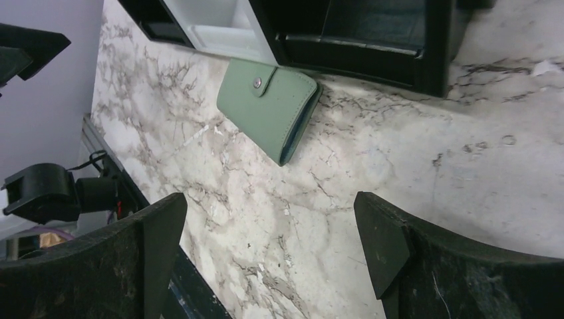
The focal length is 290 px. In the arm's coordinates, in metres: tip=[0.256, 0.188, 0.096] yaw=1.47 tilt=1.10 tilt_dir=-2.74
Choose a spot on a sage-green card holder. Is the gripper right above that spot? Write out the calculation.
Sage-green card holder: pixel (269, 96)
Going straight down, the gripper lands at: (353, 187)
Error right in the image ~ -0.066 m
Error up in the image ~ 0.076 m
Image right, in the arm's axes = (cos(yaw), sin(yaw)) = (cos(1.47), sin(1.47)) = (0.101, 0.995)
Image up, in the arm's axes = (-sin(yaw), cos(yaw)) = (-0.995, 0.101)
Move = error right * image right + error up * image up = -0.066 * (0.101, 0.995) + 0.076 * (-0.995, 0.101) = (-0.082, -0.058) m
New position = tip + move = (0.256, 0.188) + (-0.082, -0.058) = (0.174, 0.130) m
Distance to move = sqrt((-0.082)**2 + (-0.058)**2) = 0.100 m
Lined up (within 0.02 m)? 0.100 >= 0.02, so no
